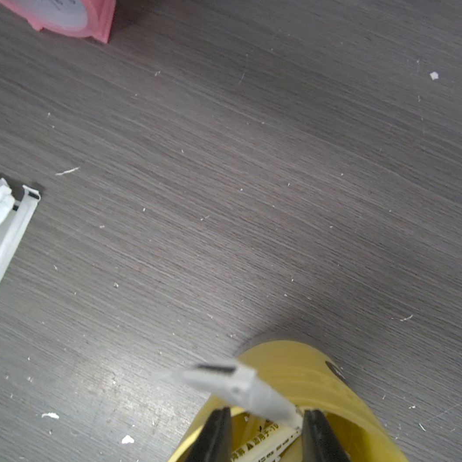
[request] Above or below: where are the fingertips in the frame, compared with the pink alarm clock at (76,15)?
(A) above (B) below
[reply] B
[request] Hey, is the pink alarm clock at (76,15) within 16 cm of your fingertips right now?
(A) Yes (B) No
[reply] B
